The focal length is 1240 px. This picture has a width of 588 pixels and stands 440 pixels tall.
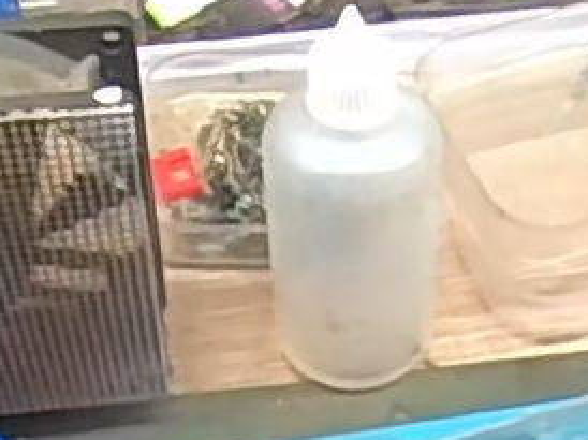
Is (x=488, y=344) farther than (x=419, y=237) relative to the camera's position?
Yes

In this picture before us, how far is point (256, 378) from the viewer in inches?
10.72

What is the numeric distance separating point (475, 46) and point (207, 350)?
3.84 inches

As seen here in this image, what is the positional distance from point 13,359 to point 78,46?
0.07 m

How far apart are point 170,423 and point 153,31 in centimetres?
13.0

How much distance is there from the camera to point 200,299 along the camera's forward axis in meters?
0.29

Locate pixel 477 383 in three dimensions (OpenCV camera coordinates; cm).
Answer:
(4.0, 3.6, 27.0)

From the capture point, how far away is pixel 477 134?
306 millimetres

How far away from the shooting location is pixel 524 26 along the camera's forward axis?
1.012 ft

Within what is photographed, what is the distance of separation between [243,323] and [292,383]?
22 mm

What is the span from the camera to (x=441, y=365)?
0.28 meters

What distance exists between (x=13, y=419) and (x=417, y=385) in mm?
87

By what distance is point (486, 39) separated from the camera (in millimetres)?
302

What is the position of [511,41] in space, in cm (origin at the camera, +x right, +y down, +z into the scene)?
(5.3, -4.4, 30.6)

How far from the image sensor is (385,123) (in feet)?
0.76

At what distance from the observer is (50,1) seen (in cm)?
35.0

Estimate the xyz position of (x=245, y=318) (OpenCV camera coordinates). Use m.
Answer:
(-0.011, 0.023, 0.285)

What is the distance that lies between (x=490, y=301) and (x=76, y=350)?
0.314 feet

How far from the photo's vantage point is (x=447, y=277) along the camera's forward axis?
290mm
